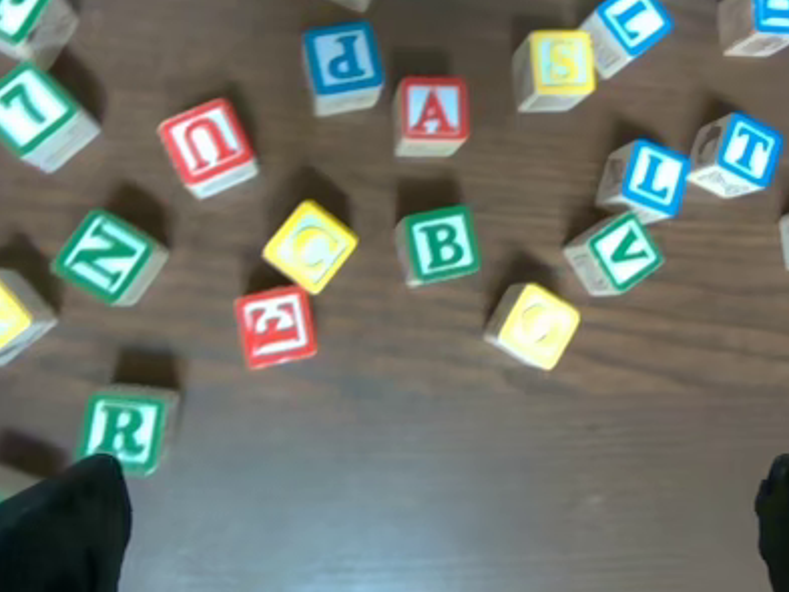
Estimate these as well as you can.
Prompt: width of the yellow block at (310, 245)? Use mm. No need to be exact.
Response: ~30 mm

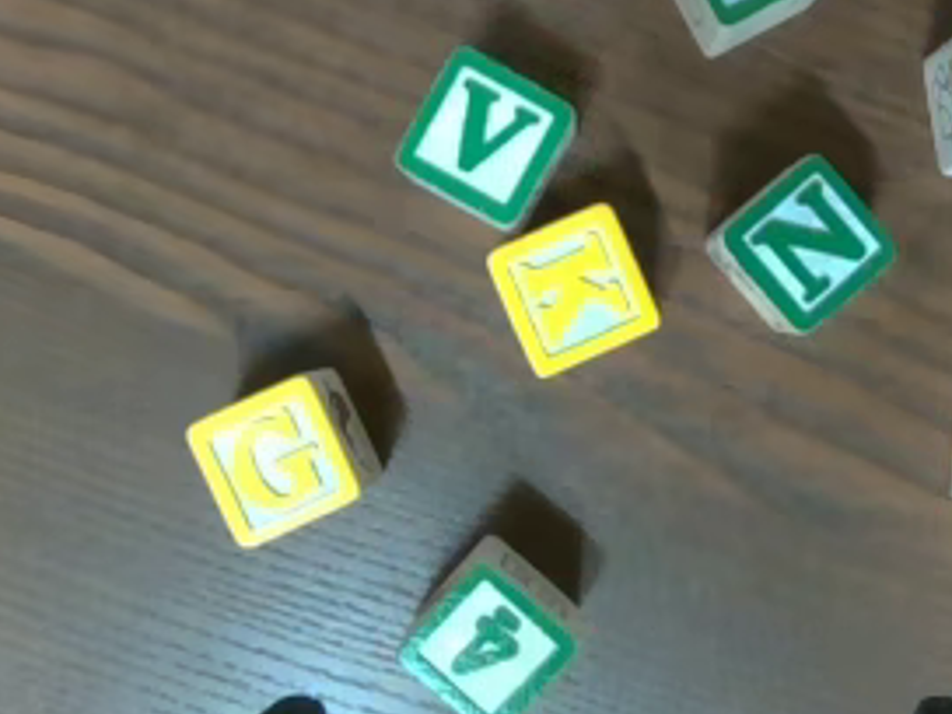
Prompt: width of the green-framed cube at (495, 131)? Use mm. No need to be exact.
Response: ~31 mm

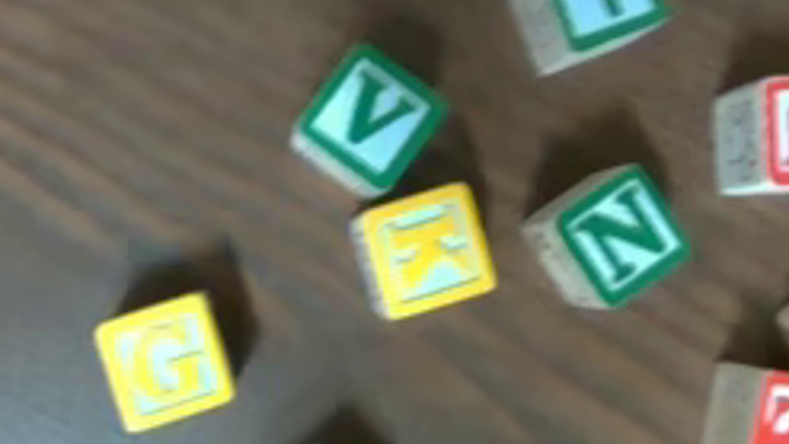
Prompt: width of the yellow-topped cube at (420, 241)? Use mm. No need to be exact.
Response: ~32 mm

